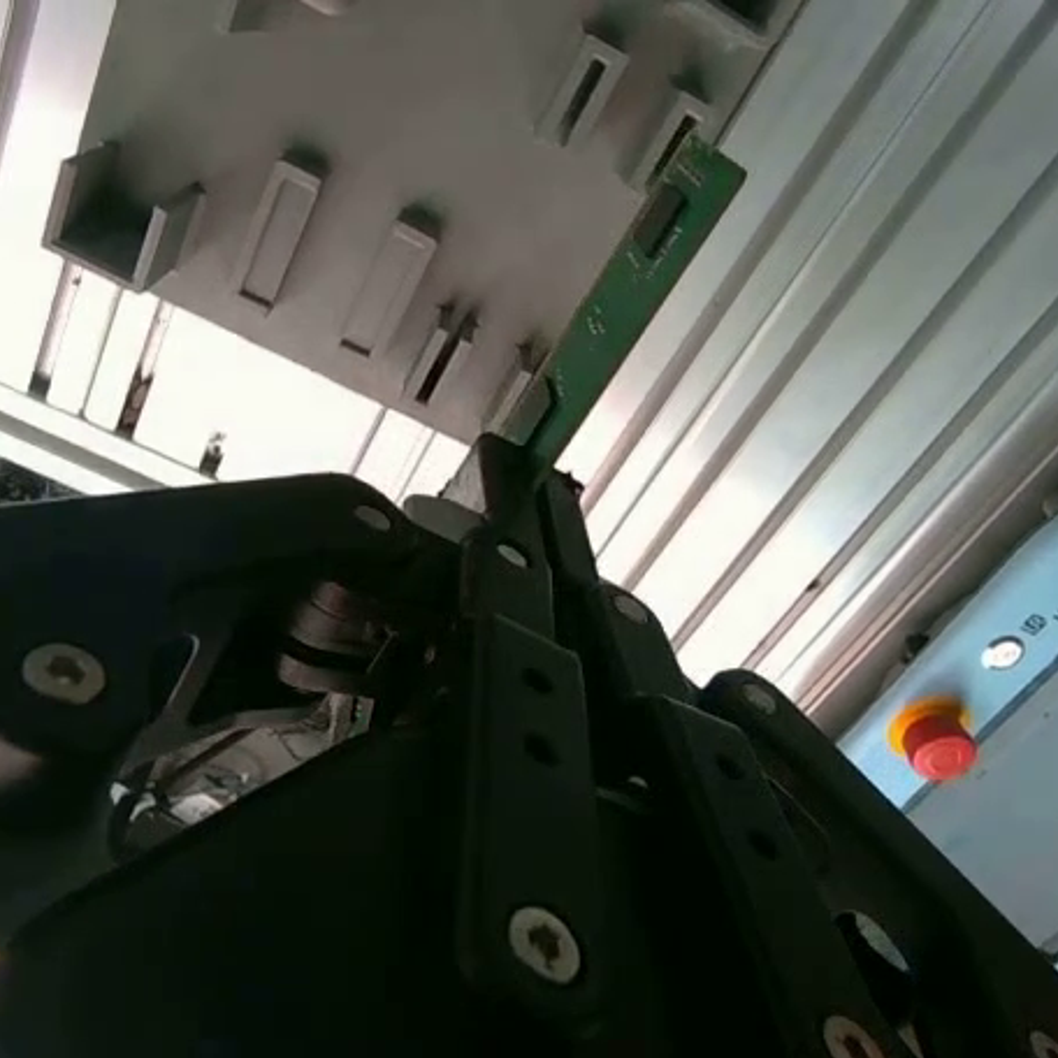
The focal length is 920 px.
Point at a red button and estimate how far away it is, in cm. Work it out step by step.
Pixel: (936, 743)
Edge pixels: (919, 717), (957, 775)
Span in the image = √((957 - 919)² + (775 - 717)²) = 69 px
True span ≈ 3.1 cm
Distance from the camera = focal length · true span / span in the image = 920 · 3.1 / 69 = 41.3 cm
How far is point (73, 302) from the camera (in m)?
0.39
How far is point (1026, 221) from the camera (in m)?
0.34
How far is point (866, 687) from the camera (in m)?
0.46
